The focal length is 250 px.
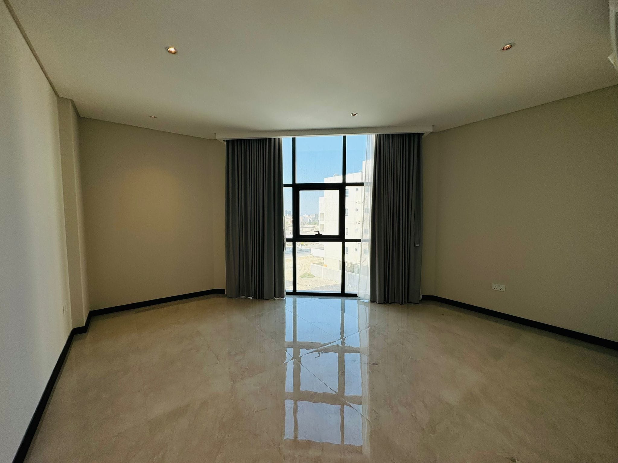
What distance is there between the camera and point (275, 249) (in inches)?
161

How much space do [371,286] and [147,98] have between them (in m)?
3.78

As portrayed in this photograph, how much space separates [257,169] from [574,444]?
417cm

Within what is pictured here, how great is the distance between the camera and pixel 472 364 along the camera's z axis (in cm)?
237

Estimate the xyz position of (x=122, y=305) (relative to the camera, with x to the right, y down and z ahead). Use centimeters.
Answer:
(-267, 106, 362)

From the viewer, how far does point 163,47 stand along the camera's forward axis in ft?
6.10

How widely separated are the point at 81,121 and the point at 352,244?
13.3 feet

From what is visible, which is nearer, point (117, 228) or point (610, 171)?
point (610, 171)

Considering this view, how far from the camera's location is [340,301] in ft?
13.3

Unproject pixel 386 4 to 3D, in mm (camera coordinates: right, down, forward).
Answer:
(459, -1344, 1492)

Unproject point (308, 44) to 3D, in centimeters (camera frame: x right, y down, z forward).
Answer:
(0, -136, 184)

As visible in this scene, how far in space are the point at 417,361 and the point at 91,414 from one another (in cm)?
265

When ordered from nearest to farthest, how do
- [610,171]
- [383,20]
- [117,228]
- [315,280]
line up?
[383,20], [610,171], [117,228], [315,280]

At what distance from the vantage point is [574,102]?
272 cm

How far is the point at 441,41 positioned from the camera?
1.81m

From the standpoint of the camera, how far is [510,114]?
3178 millimetres

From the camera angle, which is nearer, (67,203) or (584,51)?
(584,51)

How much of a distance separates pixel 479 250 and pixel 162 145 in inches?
191

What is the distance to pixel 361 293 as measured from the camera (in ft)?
13.6

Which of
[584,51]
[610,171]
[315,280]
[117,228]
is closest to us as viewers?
[584,51]

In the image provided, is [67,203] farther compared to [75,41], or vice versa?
[67,203]

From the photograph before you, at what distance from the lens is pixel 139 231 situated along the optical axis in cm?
367

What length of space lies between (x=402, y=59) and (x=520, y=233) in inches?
103
